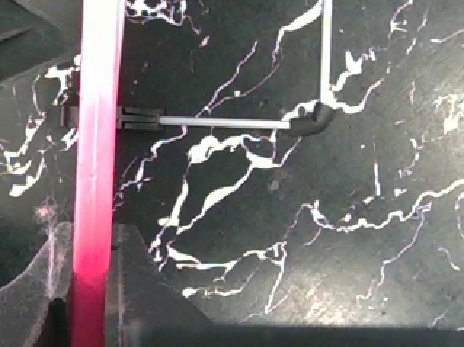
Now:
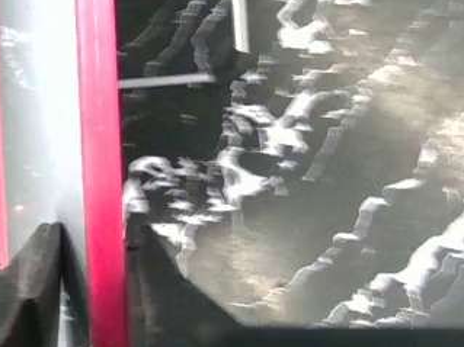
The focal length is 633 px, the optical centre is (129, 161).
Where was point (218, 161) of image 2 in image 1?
out of view
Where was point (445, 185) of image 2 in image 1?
out of view
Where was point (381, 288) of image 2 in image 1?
out of view
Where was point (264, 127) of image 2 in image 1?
out of view
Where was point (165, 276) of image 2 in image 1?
on the gripper
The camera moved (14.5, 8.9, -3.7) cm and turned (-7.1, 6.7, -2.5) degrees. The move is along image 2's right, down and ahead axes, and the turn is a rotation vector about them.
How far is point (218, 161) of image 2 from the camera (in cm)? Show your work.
Match in image 1: out of view, so can't triangulate
Depth by eye ≈ 35.3 cm
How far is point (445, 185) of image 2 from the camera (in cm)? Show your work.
Match in image 1: out of view, so can't triangulate
Depth by eye ≈ 31.6 cm
